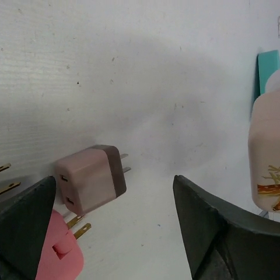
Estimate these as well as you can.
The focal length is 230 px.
(1) What distance is there between the table located at (112, 70) and point (158, 73) in centimeters?
Solution: 6.2 cm
(2) What distance is there between point (194, 143) and point (121, 17) in centimeters?
Solution: 17.9 cm
(3) What distance is there between point (96, 125) and point (143, 42) in centimeters?
Solution: 9.4 cm
(4) What distance is there between point (126, 132) and point (10, 187) in centimeters?
Solution: 10.9 cm
